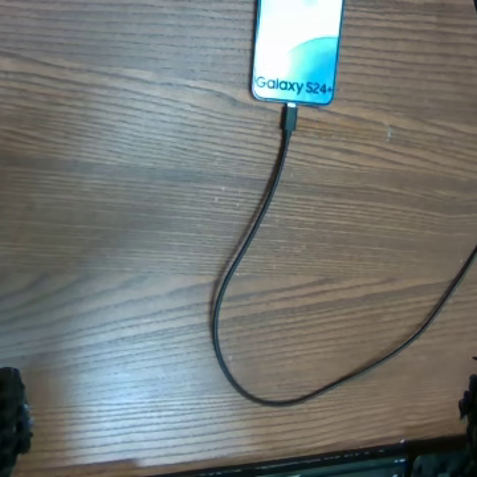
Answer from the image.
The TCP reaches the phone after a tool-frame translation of 5.4 cm to the right, 7.6 cm up and 32.3 cm forward.
